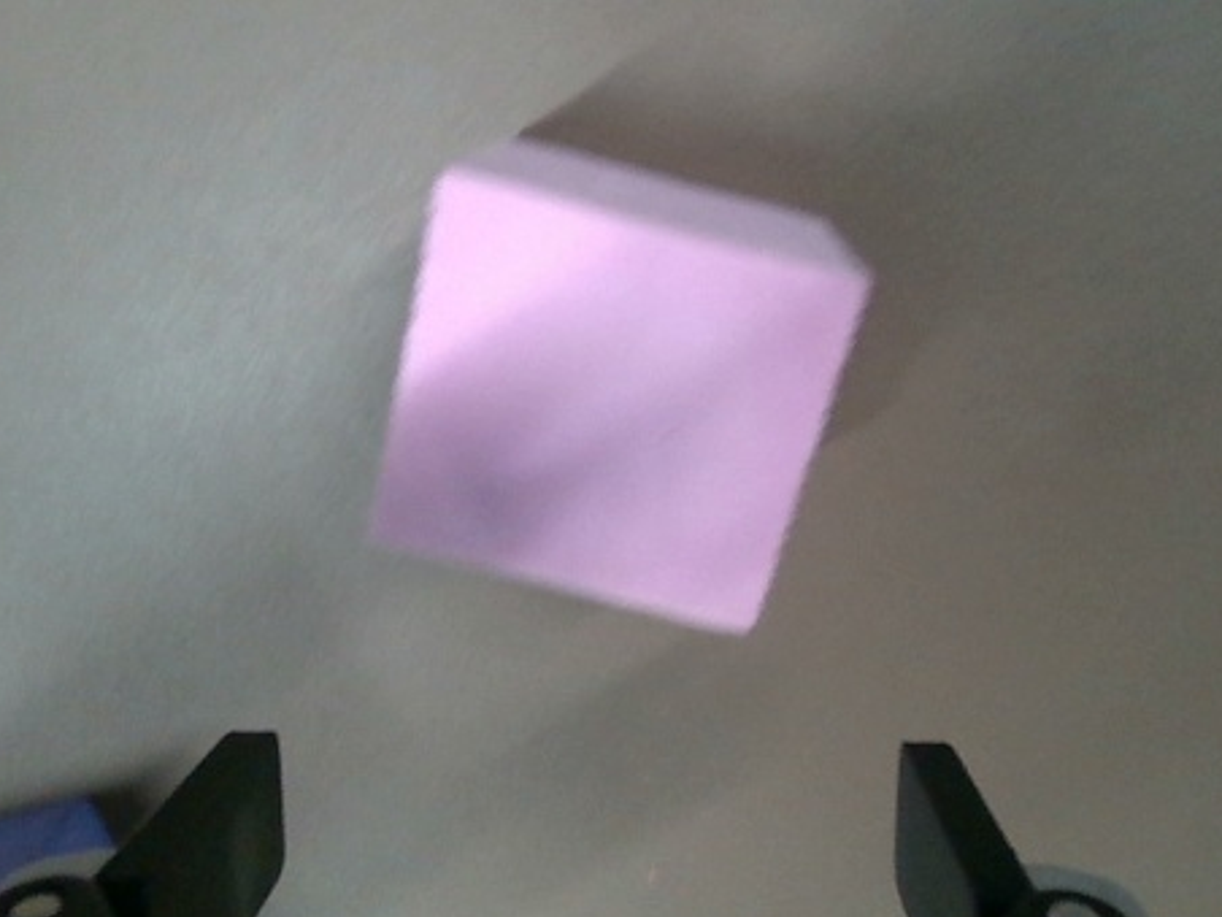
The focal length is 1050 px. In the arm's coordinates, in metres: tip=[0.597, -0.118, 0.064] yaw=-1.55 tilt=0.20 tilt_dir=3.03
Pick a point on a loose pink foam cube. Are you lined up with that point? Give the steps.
Loose pink foam cube: pixel (620, 388)
Spot straight below the gripper: (618, 587)
Offset right in the image ≈ 0.005 m
Offset up in the image ≈ 0.064 m
Image right, in the arm's axes = (cos(yaw), sin(yaw)) = (cos(-1.55), sin(-1.55)) = (0.021, -1.000)
Image up, in the arm's axes = (-sin(yaw), cos(yaw)) = (1.000, 0.021)
Move = offset right × image right + offset up × image up = 0.005 × (0.021, -1.000) + 0.064 × (1.000, 0.021) = (0.064, -0.004) m
Goal = tip + move = (0.597, -0.118) + (0.064, -0.004) = (0.661, -0.122) m
Distance to move = √(0.064² + (-0.004)²) = 0.064 m
Lined up (within 0.02 m)? 0.064 ≥ 0.02, so no
